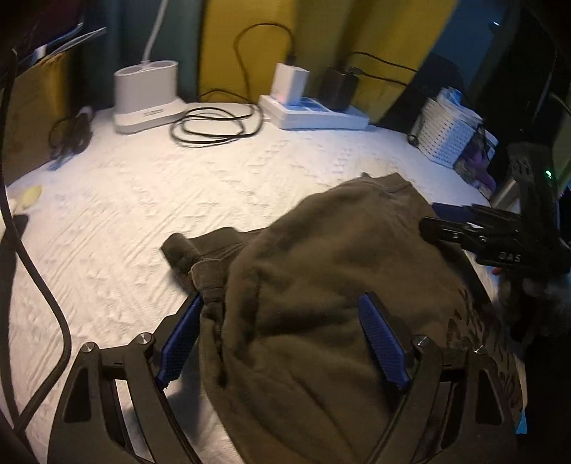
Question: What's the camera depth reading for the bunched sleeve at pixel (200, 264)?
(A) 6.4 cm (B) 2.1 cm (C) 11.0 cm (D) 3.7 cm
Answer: (C)

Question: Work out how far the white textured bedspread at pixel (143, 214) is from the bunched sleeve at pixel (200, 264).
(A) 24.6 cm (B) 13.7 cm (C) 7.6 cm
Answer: (C)

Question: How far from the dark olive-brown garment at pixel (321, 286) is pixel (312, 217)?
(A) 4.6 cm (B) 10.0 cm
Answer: (A)

